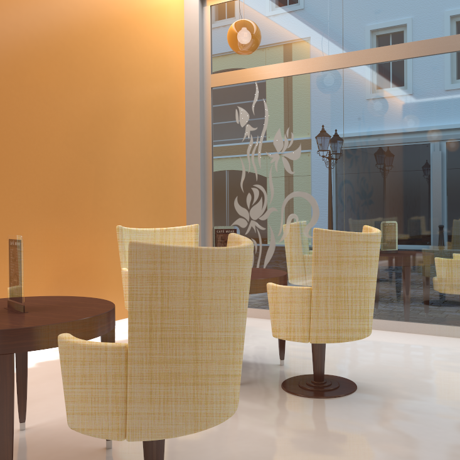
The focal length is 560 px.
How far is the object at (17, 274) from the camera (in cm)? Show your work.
Edge pixels: (17, 235), (17, 311)
Real size ~ 34.0 cm
Size in the image = 311 - 235 = 76 px
Distance from the camera = focal length * real size / size in the image = 560 * 34.0 / 76 = 250.5 cm
